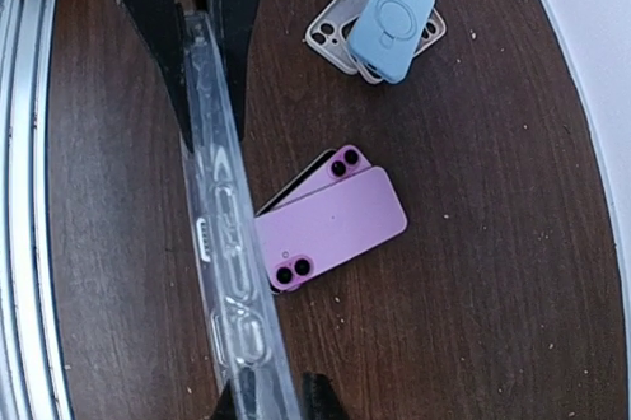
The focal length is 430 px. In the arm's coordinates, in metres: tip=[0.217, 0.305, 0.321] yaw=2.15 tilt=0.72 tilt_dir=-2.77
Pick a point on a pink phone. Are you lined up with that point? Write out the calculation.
Pink phone: at (316, 233)
Spot straight below the gripper: (226, 318)
Gap right in the image: about 0.080 m
Gap up in the image: about 0.077 m
Image right, in the arm's axes = (cos(yaw), sin(yaw)) = (cos(2.15), sin(2.15)) = (-0.547, 0.837)
Image up, in the arm's axes = (-sin(yaw), cos(yaw)) = (-0.837, -0.547)
Move = gap right * image right + gap up * image up = 0.080 * (-0.547, 0.837) + 0.077 * (-0.837, -0.547) = (-0.108, 0.025) m
New position = tip + move = (0.217, 0.305) + (-0.108, 0.025) = (0.109, 0.330) m
Length of the move = sqrt((-0.108)^2 + 0.025^2) = 0.111 m
Lined up (within 0.02 m)? 0.111 >= 0.02, so no
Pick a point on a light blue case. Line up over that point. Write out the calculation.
Light blue case: at (384, 38)
Spot straight below the gripper: (226, 318)
Gap right in the image: about 0.165 m
Gap up in the image: about 0.284 m
Image right, in the arm's axes = (cos(yaw), sin(yaw)) = (cos(2.15), sin(2.15)) = (-0.547, 0.837)
Image up, in the arm's axes = (-sin(yaw), cos(yaw)) = (-0.837, -0.547)
Move = gap right * image right + gap up * image up = 0.165 * (-0.547, 0.837) + 0.284 * (-0.837, -0.547) = (-0.328, -0.017) m
New position = tip + move = (0.217, 0.305) + (-0.328, -0.017) = (-0.111, 0.288) m
Length of the move = sqrt((-0.328)^2 + (-0.017)^2) = 0.328 m
Lined up before the move (within 0.02 m)? 0.328 >= 0.02, so no
